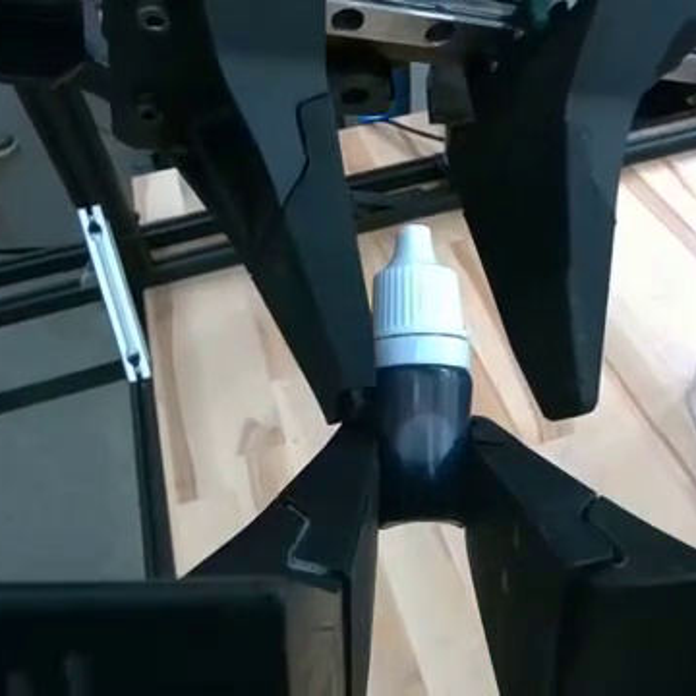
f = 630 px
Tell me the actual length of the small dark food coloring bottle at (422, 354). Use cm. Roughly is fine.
5 cm
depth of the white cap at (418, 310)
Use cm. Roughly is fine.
10 cm
